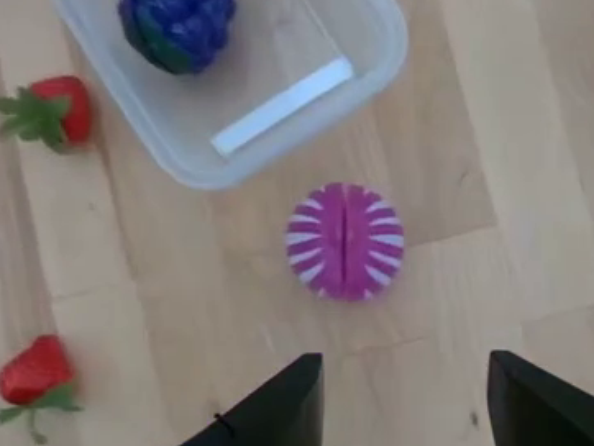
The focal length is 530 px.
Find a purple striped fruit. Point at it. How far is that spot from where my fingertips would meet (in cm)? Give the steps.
Where the fingertips would meet: at (405, 373), depth ~ 10.9 cm
Purple striped fruit: at (345, 238), depth ~ 23.0 cm
Forward = object depth - fingertip depth = 23.0 - 10.9 = 12.1 cm
Right of the fingertips ~ -1.4 cm
Down from the fingertips ~ -3.8 cm
Straight-line distance = sqrt(forward**2 + right**2 + down**2) = sqrt(12.1**2 + (-1.4)**2 + (-3.8)**2) = 12.8 cm
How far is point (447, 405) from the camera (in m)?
0.27
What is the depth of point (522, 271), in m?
0.27
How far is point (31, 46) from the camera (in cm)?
28.1
